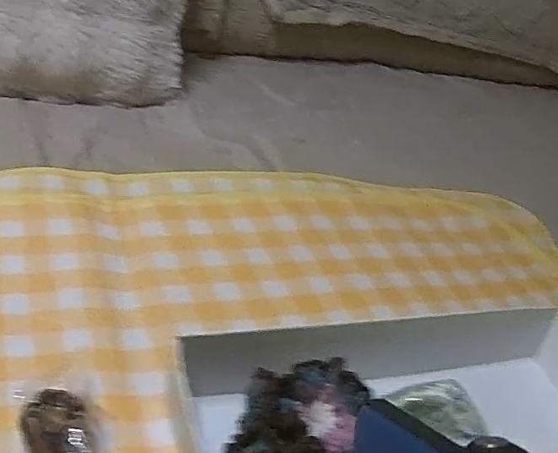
Could you tell me how far apart pixel <273, 402> and pixel <499, 39> really are, in centimetres? Answer in JSON.
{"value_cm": 100.1}
If you measured from the camera, would pixel <71, 2> or pixel <499, 39> be closer? Answer in JSON.
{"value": "pixel <71, 2>"}
camera to pixel <374, 265> distance pls
Give it in centimetres. Answer in JSON.
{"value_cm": 54.5}
Compute the depth of pixel <221, 261> in camera coordinates. Give it in centimetres. Answer in JSON.
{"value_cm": 49.6}
